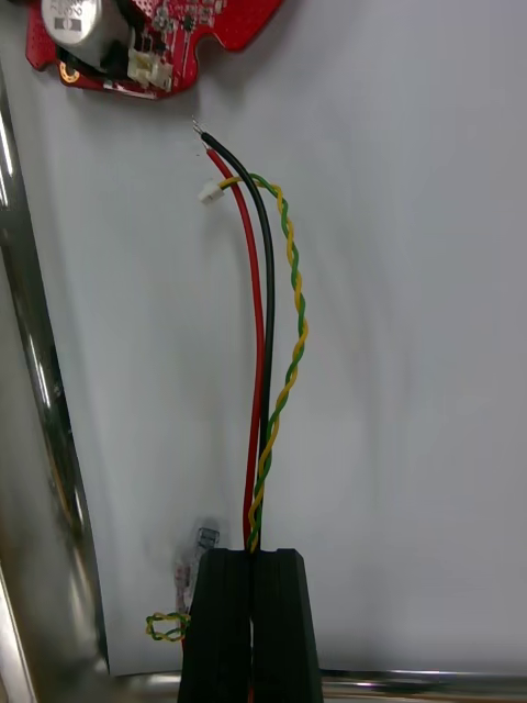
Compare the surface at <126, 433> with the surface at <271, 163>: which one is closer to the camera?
surface at <271, 163>
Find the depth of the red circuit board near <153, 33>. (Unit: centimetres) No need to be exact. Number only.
11
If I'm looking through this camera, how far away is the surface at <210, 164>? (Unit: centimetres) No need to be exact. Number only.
12
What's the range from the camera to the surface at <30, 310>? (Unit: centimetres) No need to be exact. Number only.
13
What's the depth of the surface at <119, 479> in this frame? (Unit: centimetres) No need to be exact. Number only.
15
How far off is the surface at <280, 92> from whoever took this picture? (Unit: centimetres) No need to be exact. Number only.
12
